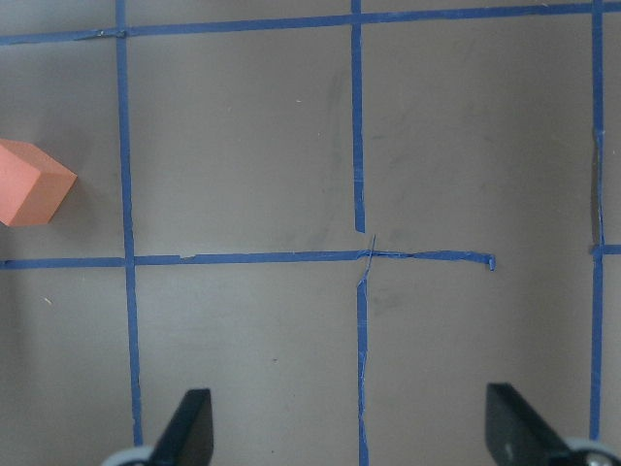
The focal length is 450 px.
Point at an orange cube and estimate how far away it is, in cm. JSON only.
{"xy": [35, 183], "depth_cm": 42.1}
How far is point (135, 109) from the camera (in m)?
0.47
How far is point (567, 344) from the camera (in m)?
0.46
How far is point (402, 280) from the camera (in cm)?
46.5
